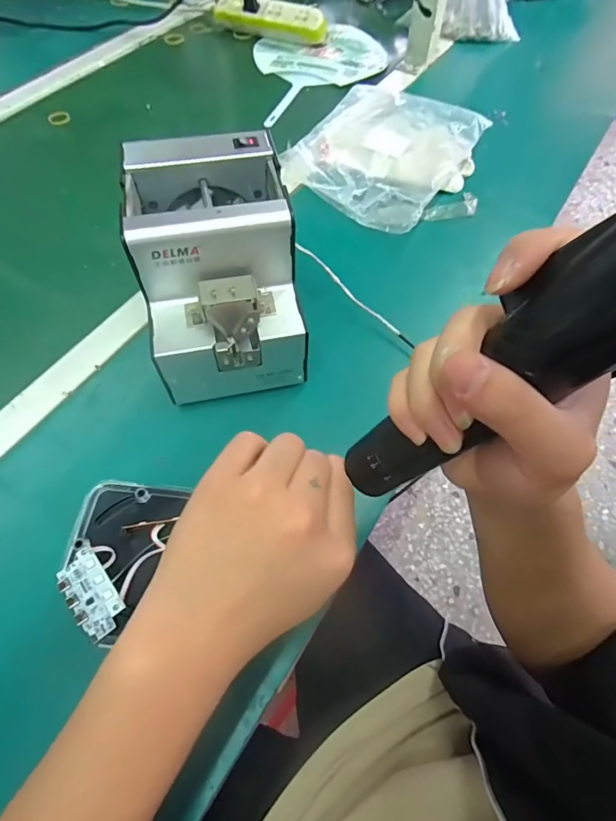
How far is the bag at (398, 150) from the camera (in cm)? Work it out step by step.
Opposite edges: (280, 155), (477, 203)
True span ~ 27.2 cm
Span in pixels = sqrt((477 - 280)**2 + (203 - 155)**2) = 203 px
Focal length ~ 430 px
Depth = focal length * true span / span in pixels = 430 * 27.2 / 203 = 57.6 cm
